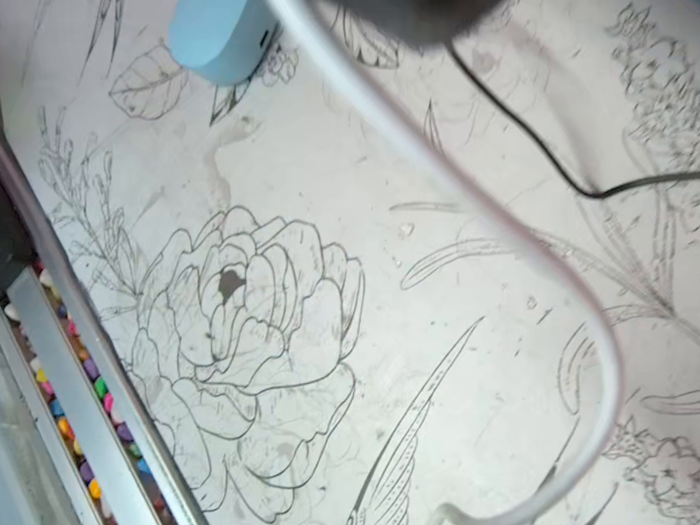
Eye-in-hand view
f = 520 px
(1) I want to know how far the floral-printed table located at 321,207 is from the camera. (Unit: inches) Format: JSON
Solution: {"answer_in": 10.0}
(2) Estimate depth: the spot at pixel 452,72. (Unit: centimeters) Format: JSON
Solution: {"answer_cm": 23.2}
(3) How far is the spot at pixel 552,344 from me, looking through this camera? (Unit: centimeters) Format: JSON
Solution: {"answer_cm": 18.8}
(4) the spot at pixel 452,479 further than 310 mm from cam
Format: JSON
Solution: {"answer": false}
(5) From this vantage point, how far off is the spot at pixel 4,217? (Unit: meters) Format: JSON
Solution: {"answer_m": 0.354}
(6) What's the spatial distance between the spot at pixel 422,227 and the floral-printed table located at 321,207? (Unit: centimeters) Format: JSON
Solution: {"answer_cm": 5.2}
